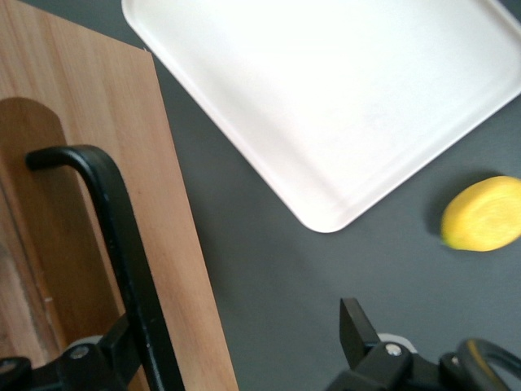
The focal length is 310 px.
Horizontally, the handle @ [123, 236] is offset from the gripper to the left.
